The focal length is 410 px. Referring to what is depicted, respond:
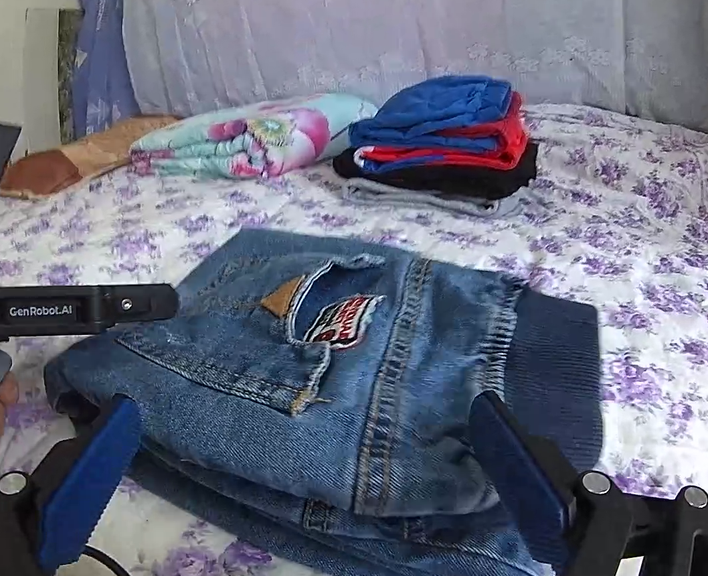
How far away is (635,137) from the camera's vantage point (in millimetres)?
628

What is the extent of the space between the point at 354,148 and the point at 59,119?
1.76 m

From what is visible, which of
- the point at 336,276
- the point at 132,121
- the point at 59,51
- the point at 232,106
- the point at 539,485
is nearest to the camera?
the point at 539,485

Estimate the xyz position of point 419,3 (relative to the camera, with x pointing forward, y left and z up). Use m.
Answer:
(0.791, -0.174, 0.658)

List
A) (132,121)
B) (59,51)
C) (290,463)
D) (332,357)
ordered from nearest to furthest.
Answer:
(290,463) < (332,357) < (132,121) < (59,51)

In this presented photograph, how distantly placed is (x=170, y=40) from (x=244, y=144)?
763 millimetres

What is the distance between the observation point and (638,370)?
0.22 m

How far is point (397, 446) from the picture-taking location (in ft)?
0.39

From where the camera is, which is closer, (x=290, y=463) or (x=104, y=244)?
(x=290, y=463)

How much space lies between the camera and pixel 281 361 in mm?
145

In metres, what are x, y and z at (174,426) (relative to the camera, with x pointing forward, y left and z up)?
(0.128, 0.061, -0.049)

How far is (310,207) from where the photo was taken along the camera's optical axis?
1.802ft

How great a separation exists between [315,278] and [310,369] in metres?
0.05

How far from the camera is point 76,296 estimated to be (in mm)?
143

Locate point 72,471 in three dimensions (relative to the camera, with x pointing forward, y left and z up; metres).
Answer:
(0.065, 0.057, -0.039)

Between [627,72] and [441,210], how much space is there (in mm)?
574

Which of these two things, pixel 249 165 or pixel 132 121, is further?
pixel 132 121

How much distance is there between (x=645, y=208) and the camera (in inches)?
21.29

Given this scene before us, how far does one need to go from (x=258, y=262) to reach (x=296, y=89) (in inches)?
37.08

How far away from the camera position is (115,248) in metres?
0.39

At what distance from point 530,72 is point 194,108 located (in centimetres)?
99.3

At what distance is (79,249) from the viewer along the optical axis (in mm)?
393

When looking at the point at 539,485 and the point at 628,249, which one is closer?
the point at 539,485
